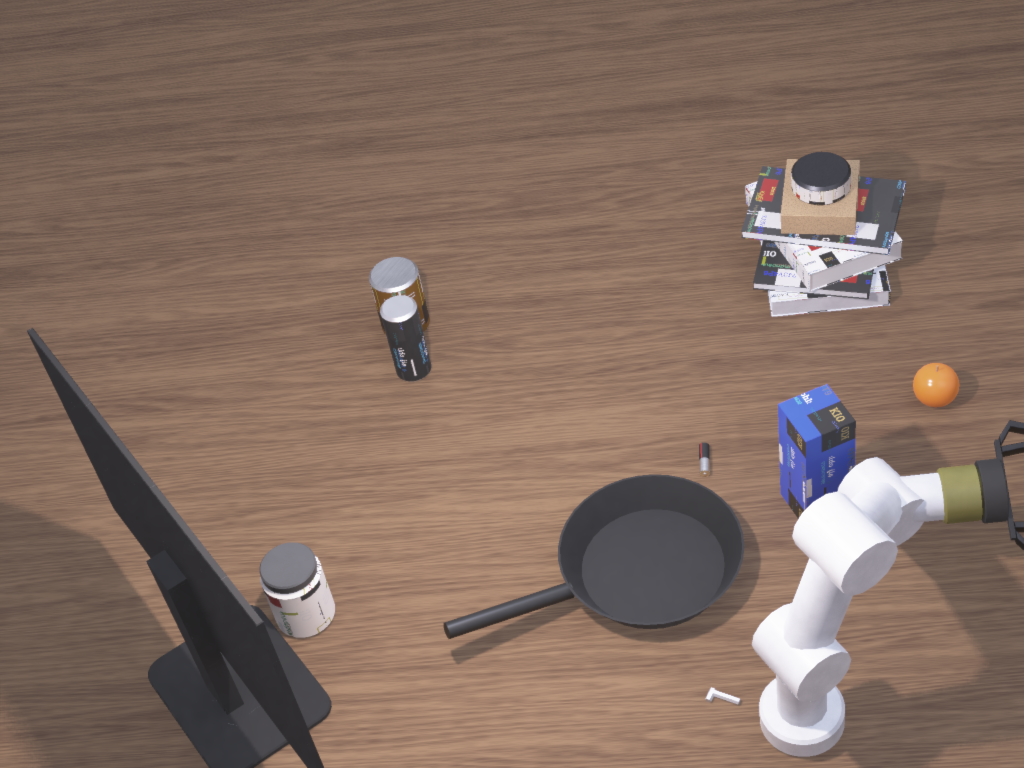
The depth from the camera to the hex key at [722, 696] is 2.10 m.
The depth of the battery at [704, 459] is 2.34 m.
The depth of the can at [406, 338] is 2.46 m.
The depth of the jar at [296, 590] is 2.17 m.
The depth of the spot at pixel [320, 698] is 2.17 m.
